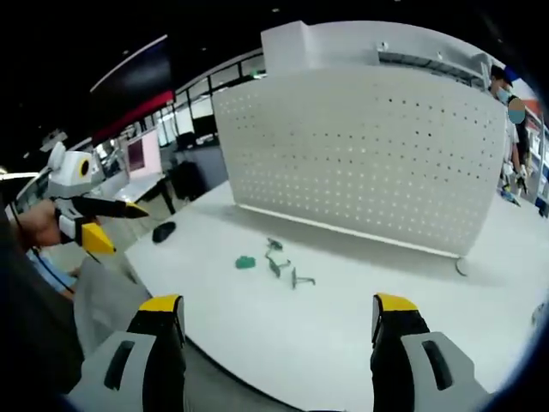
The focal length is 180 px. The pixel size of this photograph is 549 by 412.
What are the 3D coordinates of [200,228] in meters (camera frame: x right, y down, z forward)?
(-0.238, 0.049, 0.522)

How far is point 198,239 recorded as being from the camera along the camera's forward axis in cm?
47.4

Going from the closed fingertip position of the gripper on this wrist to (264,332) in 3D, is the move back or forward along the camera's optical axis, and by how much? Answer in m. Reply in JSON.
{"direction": "forward", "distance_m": 0.115}

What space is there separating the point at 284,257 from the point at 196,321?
0.225 meters

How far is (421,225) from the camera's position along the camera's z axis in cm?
30.3

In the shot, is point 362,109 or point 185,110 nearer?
point 362,109

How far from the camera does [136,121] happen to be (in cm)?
55.0

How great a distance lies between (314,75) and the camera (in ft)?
0.888

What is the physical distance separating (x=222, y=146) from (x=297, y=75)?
305 millimetres

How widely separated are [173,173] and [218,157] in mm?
812

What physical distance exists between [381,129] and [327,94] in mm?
119

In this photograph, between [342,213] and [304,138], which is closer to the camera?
[304,138]

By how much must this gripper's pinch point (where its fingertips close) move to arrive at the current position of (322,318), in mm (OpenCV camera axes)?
(61, 115, 124)

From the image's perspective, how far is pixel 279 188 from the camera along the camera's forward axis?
18.54 inches

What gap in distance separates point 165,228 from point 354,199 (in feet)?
1.809

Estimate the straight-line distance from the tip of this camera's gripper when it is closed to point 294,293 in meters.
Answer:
0.198

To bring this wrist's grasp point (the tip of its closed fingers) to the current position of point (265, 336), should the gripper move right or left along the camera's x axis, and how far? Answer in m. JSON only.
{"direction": "left", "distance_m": 0.031}

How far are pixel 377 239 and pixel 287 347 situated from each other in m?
0.307

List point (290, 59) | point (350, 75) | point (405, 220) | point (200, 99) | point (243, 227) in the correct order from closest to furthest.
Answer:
point (350, 75)
point (405, 220)
point (243, 227)
point (290, 59)
point (200, 99)

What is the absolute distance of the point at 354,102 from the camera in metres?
0.265

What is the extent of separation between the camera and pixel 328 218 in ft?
1.428

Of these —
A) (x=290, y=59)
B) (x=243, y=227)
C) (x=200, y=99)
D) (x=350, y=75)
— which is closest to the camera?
(x=350, y=75)

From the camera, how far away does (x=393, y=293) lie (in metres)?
0.259

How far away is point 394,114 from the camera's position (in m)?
0.236

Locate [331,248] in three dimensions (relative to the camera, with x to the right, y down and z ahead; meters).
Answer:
(0.119, 0.079, 0.386)

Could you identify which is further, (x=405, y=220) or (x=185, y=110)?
(x=185, y=110)

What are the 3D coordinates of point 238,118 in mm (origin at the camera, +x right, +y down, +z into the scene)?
(-101, -242, 418)
